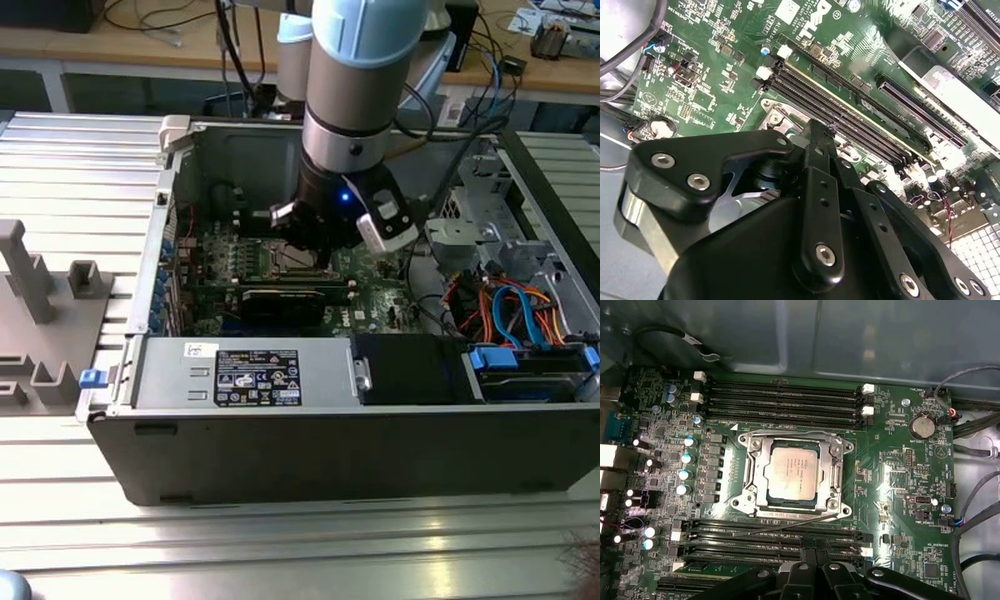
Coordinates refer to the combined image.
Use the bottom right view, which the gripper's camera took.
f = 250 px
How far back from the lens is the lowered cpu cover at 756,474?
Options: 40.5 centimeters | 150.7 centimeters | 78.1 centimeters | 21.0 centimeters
21.0 centimeters
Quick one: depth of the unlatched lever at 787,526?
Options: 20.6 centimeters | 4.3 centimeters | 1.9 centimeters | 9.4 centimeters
20.6 centimeters
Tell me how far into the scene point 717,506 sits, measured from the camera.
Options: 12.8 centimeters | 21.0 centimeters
21.0 centimeters
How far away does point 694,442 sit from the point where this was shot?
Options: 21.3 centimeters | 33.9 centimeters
21.3 centimeters
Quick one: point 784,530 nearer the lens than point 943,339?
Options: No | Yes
No
